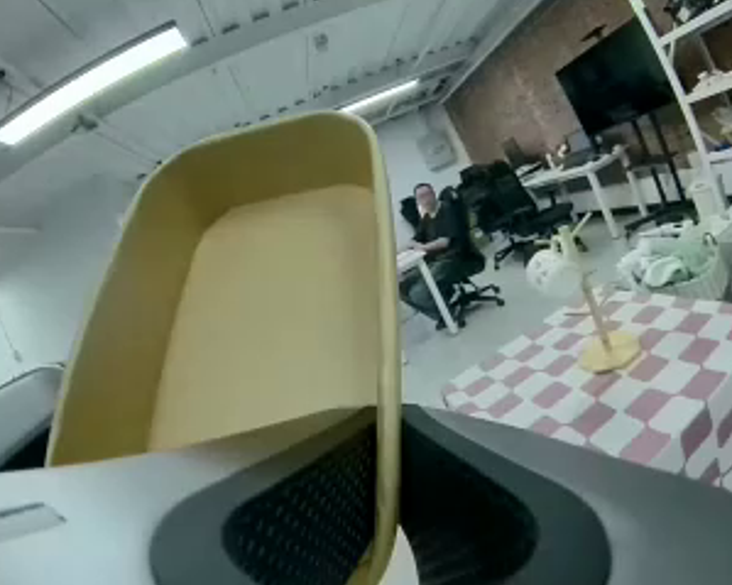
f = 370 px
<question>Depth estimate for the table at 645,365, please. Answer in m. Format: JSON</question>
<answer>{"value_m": 0.687}</answer>
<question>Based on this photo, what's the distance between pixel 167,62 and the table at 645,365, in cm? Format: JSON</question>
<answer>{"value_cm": 313.8}</answer>
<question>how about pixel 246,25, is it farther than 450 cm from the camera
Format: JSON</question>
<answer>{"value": false}</answer>
